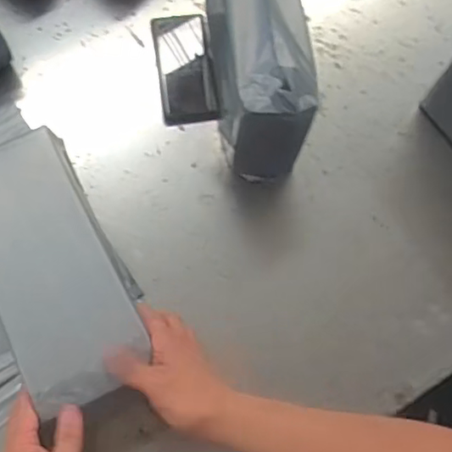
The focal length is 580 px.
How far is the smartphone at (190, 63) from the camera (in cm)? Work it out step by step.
Edge pixels: (178, 15), (193, 123)
True span parallel to the image plane ≈ 15.0 cm
Span in the image = √((193 − 178)² + (123 − 15)²) = 109 px
Depth = focal length × true span / span in the image = 580 × 15.0 / 109 = 79.8 cm
